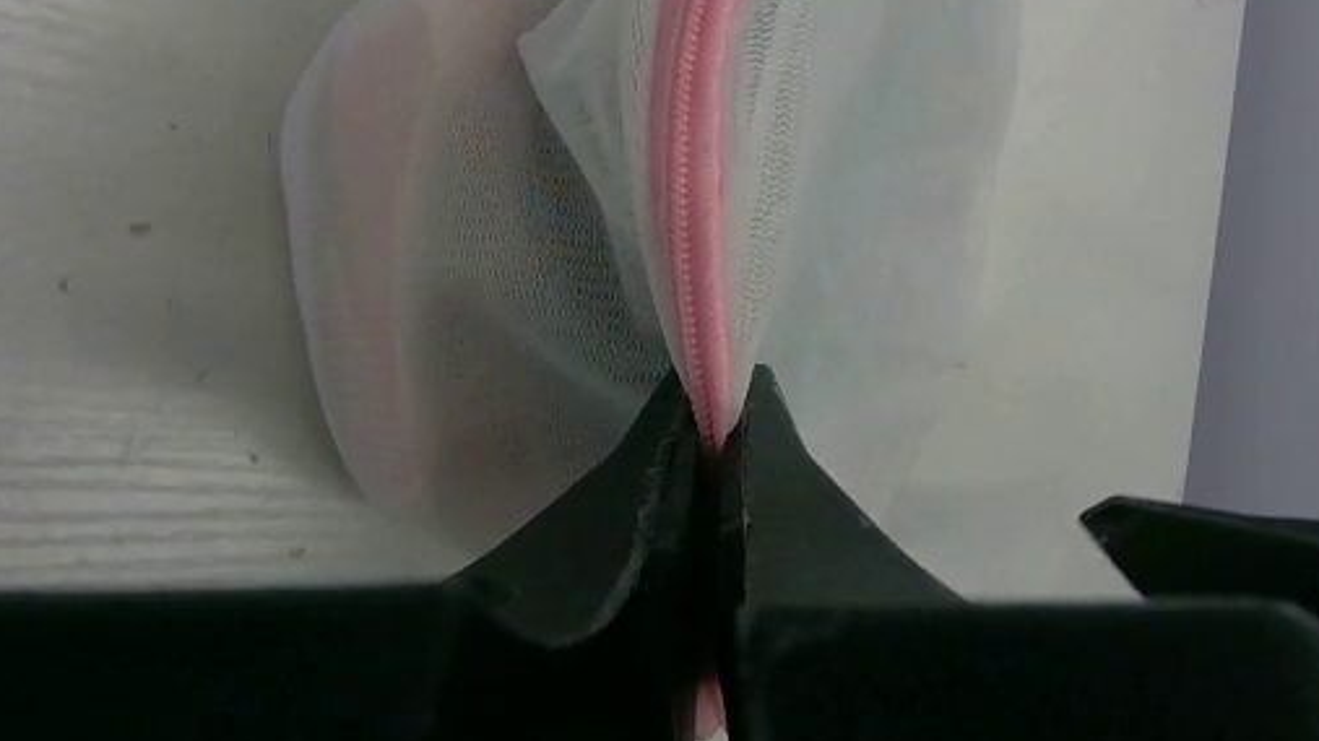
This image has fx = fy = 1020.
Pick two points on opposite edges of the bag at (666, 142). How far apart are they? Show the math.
True size ~ 14.6 cm
Opposite edges: (284, 176), (1007, 113)
Apparent size = sqrt((1007 - 284)**2 + (176 - 113)**2) = 726 px
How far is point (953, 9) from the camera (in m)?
0.20
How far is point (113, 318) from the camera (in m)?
0.19
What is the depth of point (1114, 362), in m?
0.54
